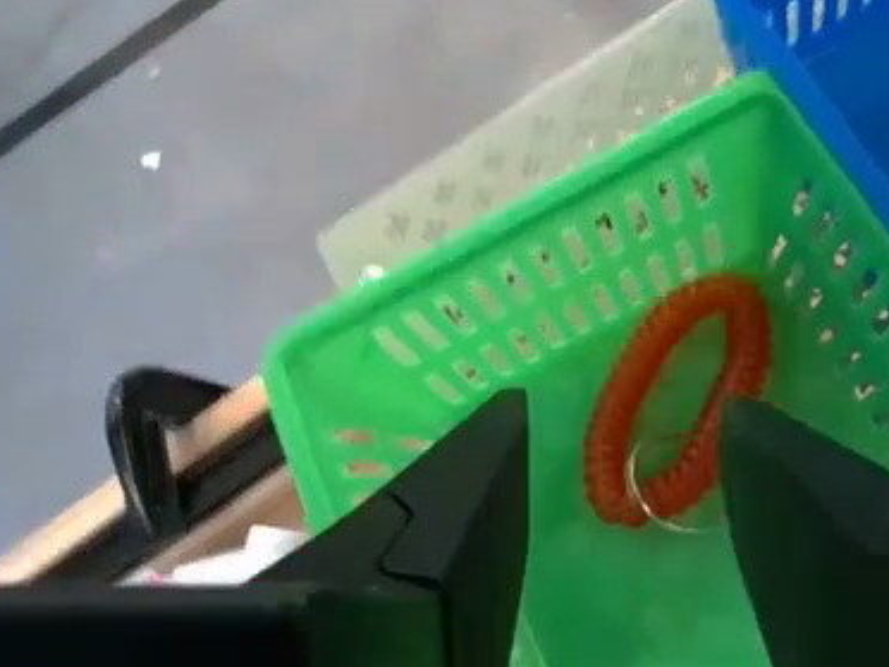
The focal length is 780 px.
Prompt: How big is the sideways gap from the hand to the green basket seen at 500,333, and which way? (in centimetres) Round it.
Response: 2 left

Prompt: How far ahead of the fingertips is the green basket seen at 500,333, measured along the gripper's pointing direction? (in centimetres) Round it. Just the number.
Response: 6

